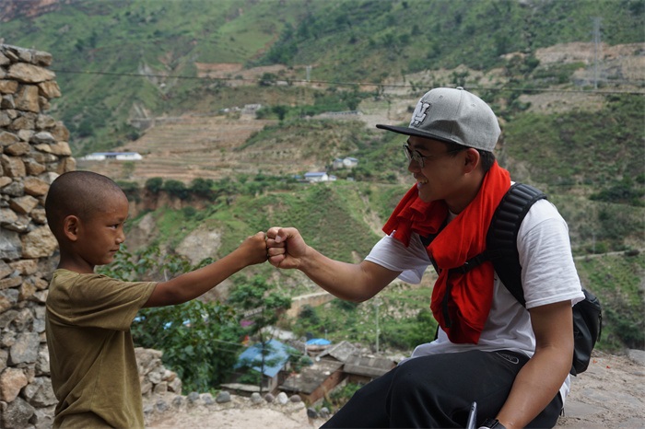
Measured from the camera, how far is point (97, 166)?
37281 millimetres

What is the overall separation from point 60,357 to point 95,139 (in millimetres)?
50230

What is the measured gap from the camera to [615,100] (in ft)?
104

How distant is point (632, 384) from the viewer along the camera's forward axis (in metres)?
2.71

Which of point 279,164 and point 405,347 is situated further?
point 279,164

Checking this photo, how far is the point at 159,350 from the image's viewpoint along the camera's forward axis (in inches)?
201

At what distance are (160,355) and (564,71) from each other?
39893mm

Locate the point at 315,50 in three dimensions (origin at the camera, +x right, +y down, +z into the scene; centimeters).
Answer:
(-65, -1551, 5547)

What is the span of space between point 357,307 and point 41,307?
20392 millimetres

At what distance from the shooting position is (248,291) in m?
7.85

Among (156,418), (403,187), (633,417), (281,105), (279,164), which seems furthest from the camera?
(281,105)

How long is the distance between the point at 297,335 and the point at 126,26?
61106mm

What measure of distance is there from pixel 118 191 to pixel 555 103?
3661 cm

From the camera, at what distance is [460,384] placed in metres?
1.55

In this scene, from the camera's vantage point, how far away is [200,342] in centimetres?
528

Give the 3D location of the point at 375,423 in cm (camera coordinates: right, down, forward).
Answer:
(16, 61, 173)

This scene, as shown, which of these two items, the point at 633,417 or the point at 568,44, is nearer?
the point at 633,417

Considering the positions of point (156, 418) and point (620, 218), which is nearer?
point (156, 418)

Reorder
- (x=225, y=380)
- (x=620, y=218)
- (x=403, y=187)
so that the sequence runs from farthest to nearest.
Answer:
(x=403, y=187), (x=620, y=218), (x=225, y=380)

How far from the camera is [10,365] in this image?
11.8 ft

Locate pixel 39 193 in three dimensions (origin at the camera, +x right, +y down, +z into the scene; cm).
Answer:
(-187, -14, 388)

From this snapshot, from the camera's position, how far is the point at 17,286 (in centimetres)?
371

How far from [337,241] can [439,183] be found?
95.0 ft
